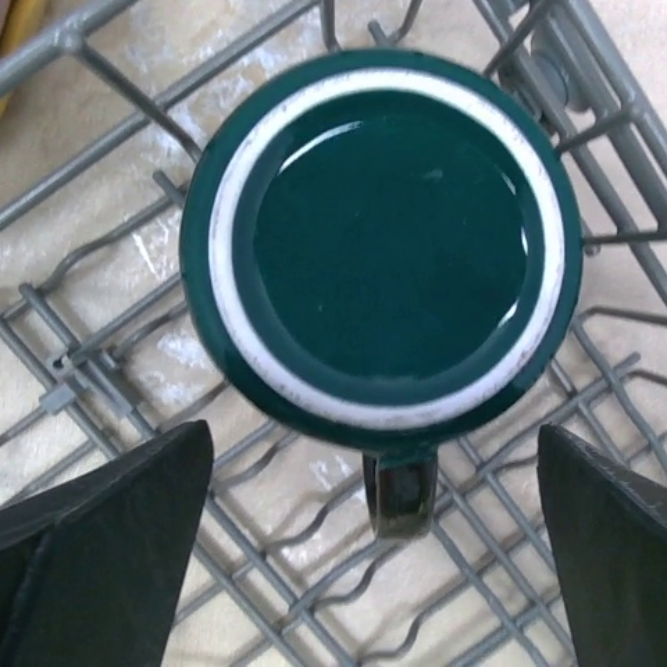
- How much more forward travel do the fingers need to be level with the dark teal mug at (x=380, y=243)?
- 0.9 centimetres
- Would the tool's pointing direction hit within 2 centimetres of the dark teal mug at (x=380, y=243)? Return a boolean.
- false
